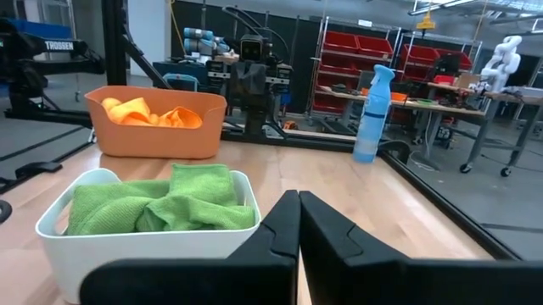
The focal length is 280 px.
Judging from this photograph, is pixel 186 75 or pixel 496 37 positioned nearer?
pixel 186 75

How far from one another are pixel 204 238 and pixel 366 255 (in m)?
0.209

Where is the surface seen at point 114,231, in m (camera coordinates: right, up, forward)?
(-0.141, -0.069, 0.241)

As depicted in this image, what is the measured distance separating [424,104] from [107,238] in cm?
340.7

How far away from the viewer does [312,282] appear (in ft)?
0.269

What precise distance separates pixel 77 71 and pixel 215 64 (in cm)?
36.6

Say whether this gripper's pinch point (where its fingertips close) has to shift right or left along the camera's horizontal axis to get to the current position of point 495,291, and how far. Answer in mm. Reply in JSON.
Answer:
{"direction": "right", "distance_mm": 19}

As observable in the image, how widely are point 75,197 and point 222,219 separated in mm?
145

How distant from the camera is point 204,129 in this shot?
22.13 inches

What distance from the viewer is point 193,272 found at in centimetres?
3.5

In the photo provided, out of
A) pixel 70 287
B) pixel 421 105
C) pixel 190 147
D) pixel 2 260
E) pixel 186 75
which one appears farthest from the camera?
pixel 421 105

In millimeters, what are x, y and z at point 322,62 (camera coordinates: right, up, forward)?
(729, 1337, 4012)

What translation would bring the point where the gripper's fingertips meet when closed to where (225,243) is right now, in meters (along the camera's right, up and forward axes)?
(-0.054, -0.064, 0.141)

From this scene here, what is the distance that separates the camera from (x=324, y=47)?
396.8 cm

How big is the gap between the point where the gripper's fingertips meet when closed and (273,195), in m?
0.385

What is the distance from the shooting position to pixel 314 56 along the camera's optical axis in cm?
404.4

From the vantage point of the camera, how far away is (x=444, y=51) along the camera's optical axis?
169.66 inches

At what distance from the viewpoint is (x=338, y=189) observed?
1.783 feet

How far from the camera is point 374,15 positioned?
418.2cm

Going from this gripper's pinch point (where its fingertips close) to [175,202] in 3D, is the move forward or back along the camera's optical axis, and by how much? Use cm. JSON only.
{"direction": "forward", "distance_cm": 15.8}

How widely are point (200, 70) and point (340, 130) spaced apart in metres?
1.384

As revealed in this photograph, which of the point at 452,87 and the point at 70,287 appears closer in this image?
the point at 70,287

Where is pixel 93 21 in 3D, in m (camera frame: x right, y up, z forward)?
(-2.631, 1.937, 3.982)

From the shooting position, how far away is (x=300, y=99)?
165.90 inches

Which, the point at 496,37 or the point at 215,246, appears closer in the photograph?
the point at 215,246

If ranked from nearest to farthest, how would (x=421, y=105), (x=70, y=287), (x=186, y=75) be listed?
1. (x=70, y=287)
2. (x=186, y=75)
3. (x=421, y=105)

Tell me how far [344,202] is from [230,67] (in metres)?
0.354
